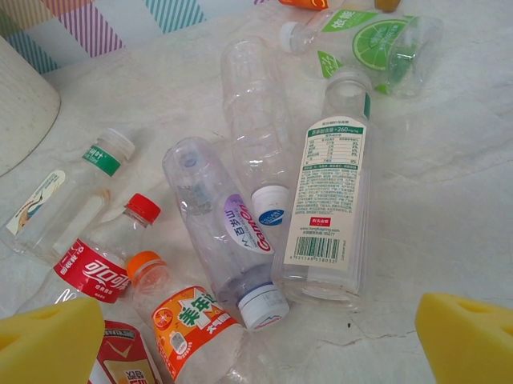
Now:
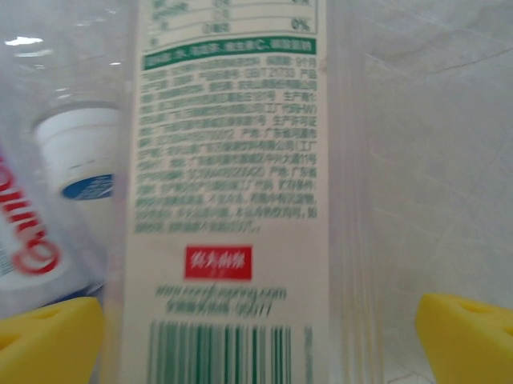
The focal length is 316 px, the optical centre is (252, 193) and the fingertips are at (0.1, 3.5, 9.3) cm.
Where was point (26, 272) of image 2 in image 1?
[261, 248]
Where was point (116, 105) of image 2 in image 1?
[281, 186]
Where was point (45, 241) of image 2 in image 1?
[265, 240]
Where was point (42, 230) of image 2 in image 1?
[263, 237]
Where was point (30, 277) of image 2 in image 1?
[263, 250]
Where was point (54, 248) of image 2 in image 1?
[267, 244]
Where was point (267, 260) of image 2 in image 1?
[334, 222]
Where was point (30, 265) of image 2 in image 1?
[262, 246]
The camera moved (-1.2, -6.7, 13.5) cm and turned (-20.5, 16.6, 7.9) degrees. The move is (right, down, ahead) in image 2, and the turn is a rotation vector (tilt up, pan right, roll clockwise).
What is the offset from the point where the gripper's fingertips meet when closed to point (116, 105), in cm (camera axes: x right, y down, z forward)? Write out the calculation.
Same point in image 1: (281, 186)
Lens distortion: small
Without the rotation = (281, 186) rotated by (20.5, -16.6, -7.9) degrees = (177, 67)
Disparity in x = 177 - 116 = 61 px
Pixels from centre = 177 - 252 = -75 px
Depth = (focal length · move right - pixels from centre · move ahead) / disparity = (316 · (-1.2) - (-75) · 13.5) / 61 = (-379.2 - (-1012.5)) / 61 = 633.3 / 61 = 10.4 cm
Right of the camera = (x - centre x) · depth / focal length = (116 - 252) · 10.4 / 316 = -4.5 cm
Down from the camera = (y - centre y) · depth / focal length = (105 - 193) · 10.4 / 316 = -2.9 cm
From the fingertips = (right, down, depth) - fingertips = (-4.5, -2.9, 10.4) - (0.1, 3.5, 9.3) = (-4.6, -6.4, 1.1) cm
Between the fingers? no
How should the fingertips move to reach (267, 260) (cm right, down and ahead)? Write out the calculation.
Same point in image 1: (334, 222)
Lens distortion: small
Without the rotation = (334, 222) rotated by (20.5, -16.6, -7.9) degrees = (236, 102)
Disparity in y = 102 - 260 = -158 px
Pixels from centre = 102 - 193 = -91 px
Depth = (focal length · move down - pixels from centre · move ahead) / disparity = (316 · (-6.7) - (-91) · 13.5) / (-158) = (-2117.2 - (-1228.5)) / (-158) = -888.7 / (-158) = 5.6 cm
Right of the camera = (x - centre x) · depth / focal length = (267 - 252) · 5.6 / 316 = 0.3 cm
Down from the camera = (y - centre y) · depth / focal length = (260 - 193) · 5.6 / 316 = 1.2 cm
From the fingertips = (right, down, depth) - fingertips = (0.3, 1.2, 5.6) - (0.1, 3.5, 9.3) = (0.2, -2.3, -3.7) cm
Between the fingers? no
